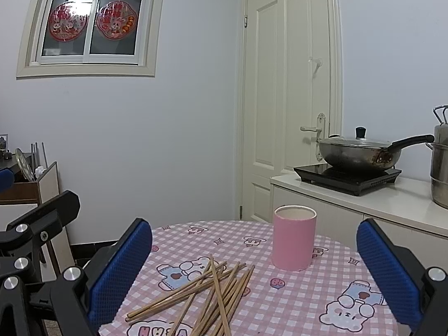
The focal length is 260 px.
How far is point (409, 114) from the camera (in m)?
0.916
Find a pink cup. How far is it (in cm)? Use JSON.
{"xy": [294, 237], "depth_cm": 42.5}
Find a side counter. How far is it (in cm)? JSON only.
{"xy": [411, 208], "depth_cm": 56.8}
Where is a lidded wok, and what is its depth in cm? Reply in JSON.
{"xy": [357, 152], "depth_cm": 75.5}
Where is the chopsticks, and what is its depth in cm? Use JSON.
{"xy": [209, 307], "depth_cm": 32.4}
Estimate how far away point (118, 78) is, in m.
1.500
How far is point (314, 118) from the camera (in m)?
1.364
